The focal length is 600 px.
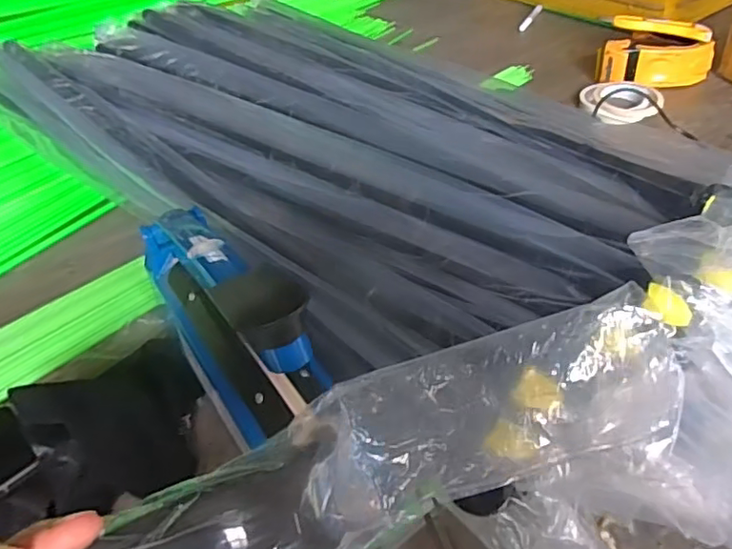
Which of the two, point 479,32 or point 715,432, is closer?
point 715,432

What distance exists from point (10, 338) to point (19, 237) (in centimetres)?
19.4

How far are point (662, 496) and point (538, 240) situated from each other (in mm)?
189

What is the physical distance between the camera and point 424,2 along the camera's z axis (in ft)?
3.842

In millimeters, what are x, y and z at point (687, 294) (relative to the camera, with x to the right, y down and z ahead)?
(207, 13, 360)

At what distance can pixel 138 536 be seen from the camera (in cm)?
18.4

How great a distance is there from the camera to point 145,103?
740 mm

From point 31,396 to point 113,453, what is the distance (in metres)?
0.069

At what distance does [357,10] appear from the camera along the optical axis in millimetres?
1152

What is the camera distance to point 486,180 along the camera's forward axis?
494 millimetres

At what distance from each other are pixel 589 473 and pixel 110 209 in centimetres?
57.4

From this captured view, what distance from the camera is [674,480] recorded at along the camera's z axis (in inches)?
13.89

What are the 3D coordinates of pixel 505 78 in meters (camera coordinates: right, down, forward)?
(0.201, -0.280, 0.832)

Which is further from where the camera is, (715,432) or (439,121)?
(439,121)

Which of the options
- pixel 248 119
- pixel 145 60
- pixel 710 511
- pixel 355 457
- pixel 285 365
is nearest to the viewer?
pixel 355 457

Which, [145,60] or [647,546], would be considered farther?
[647,546]

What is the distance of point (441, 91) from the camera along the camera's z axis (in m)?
0.595

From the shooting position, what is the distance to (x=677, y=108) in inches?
29.39

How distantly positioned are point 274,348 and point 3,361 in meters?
0.334

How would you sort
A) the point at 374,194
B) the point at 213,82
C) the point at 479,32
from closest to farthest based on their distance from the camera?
1. the point at 374,194
2. the point at 213,82
3. the point at 479,32

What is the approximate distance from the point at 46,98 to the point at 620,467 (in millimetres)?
773

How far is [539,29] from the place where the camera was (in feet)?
3.348

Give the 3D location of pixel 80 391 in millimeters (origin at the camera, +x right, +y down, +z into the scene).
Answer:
(-202, 84, 470)
